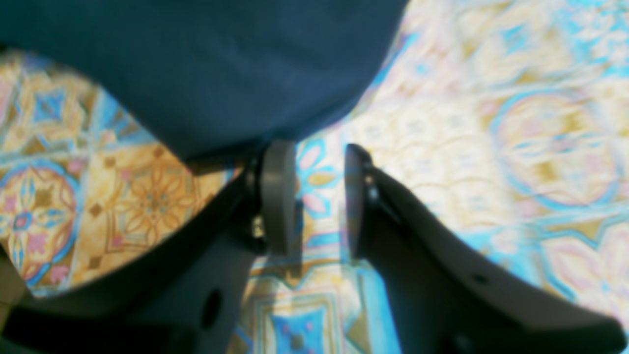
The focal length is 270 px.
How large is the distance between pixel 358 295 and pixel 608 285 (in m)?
0.143

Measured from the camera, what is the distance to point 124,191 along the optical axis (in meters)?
0.178

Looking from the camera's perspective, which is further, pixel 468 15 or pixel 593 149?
pixel 468 15

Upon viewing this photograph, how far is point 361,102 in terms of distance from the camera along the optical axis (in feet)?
0.633

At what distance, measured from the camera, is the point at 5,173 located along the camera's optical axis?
185 mm

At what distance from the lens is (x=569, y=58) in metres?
0.197

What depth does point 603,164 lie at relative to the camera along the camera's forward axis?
17.2 centimetres

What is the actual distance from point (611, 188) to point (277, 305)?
220mm

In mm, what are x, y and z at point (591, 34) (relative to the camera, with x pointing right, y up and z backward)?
(213, 110, -203)

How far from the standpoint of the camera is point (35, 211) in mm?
176

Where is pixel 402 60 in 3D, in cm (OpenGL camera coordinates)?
(6.5, 8.8, -20.2)

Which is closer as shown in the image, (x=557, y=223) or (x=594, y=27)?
(x=557, y=223)

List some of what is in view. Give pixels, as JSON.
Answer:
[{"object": "t-shirt", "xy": [221, 64]}]

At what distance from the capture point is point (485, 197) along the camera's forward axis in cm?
16.9

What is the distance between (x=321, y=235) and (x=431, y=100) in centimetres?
12.3

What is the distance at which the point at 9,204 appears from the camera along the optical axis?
178 mm

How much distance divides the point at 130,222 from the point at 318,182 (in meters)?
0.123
